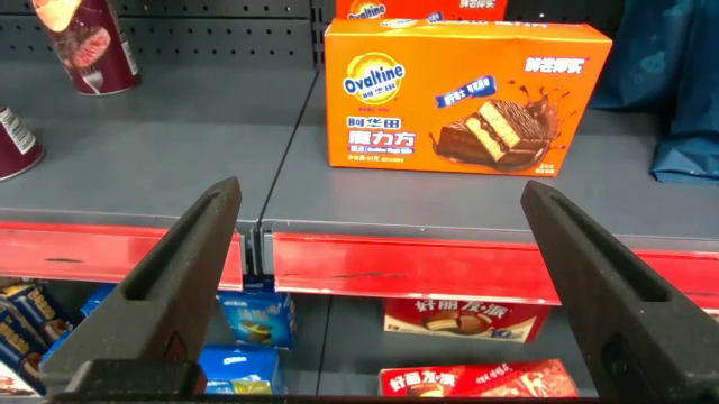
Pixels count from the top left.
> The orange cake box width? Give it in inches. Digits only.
4.1
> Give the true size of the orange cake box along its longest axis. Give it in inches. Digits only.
6.8
